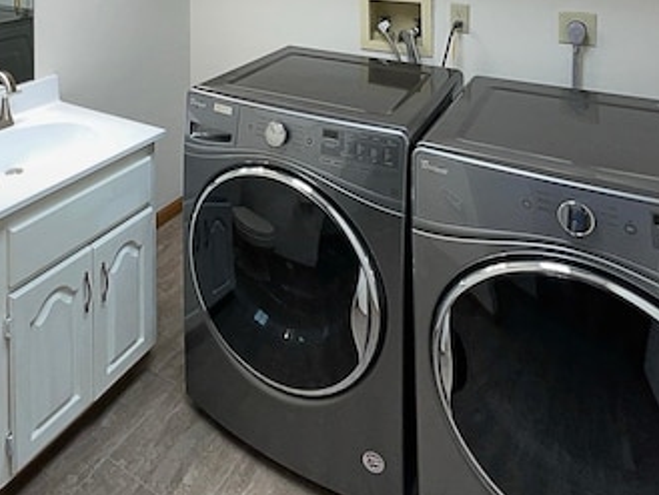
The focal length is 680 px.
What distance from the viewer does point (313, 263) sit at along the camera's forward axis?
5.78 feet

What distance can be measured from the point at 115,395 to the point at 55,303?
0.58 m

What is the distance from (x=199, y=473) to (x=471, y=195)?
1156mm

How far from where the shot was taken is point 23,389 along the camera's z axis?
1.75 meters

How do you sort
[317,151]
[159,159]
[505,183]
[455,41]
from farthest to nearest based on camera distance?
[159,159] → [455,41] → [317,151] → [505,183]

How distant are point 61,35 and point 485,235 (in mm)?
1744

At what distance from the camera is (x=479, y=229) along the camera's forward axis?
1469 millimetres

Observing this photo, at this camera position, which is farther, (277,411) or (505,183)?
(277,411)

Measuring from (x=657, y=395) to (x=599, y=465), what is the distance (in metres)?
0.20

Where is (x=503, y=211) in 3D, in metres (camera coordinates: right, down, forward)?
(0.34, -0.08, 1.43)

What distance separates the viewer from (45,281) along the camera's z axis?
5.70ft

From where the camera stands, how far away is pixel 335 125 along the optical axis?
1.65 metres

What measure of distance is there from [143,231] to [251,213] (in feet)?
1.63

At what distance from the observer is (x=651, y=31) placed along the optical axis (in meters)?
2.18

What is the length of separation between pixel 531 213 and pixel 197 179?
91cm

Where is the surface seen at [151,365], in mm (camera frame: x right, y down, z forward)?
(-640, 418, 2445)

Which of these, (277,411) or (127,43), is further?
(127,43)

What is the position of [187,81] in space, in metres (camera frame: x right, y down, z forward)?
(-0.68, -0.80, 3.16)

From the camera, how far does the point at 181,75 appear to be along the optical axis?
3.10 metres

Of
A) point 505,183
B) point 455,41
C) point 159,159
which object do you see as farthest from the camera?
point 159,159

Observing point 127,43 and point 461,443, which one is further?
point 127,43

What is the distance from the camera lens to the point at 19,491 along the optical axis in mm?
1886

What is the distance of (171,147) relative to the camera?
3224 millimetres
